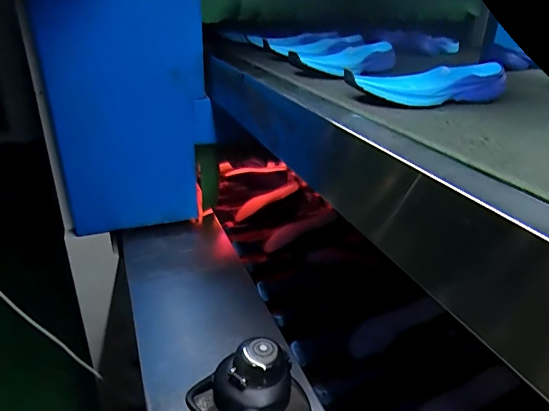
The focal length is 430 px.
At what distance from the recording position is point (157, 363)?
0.659m

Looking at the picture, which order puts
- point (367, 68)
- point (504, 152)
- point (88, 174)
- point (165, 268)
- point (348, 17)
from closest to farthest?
point (504, 152), point (367, 68), point (165, 268), point (88, 174), point (348, 17)

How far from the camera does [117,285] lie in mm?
971

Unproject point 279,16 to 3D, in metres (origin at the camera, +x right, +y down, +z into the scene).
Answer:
(0.012, -0.458, 1.046)

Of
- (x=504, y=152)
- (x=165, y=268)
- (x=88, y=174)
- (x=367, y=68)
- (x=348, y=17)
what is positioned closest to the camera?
(x=504, y=152)

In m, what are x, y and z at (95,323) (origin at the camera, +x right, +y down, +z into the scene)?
(-0.408, 0.271, 0.986)

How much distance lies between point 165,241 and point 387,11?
2.788ft

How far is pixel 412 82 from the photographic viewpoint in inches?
23.12

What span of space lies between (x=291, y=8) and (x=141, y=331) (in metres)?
0.819

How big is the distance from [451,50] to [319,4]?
1.139ft

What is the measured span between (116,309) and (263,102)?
0.644 metres

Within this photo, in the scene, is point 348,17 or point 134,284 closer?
point 134,284

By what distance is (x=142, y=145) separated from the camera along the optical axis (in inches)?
43.73

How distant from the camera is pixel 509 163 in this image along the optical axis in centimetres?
36.9

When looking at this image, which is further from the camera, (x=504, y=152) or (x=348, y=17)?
(x=348, y=17)

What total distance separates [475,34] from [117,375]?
1.292 metres

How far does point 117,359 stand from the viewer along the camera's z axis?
100.8cm

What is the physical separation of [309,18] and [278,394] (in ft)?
3.168

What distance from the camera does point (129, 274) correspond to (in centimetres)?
85.6

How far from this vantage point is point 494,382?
0.637 meters

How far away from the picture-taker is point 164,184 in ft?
3.751

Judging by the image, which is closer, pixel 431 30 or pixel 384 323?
pixel 384 323

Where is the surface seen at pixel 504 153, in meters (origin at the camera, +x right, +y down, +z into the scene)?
(0.210, -0.048, 0.393)
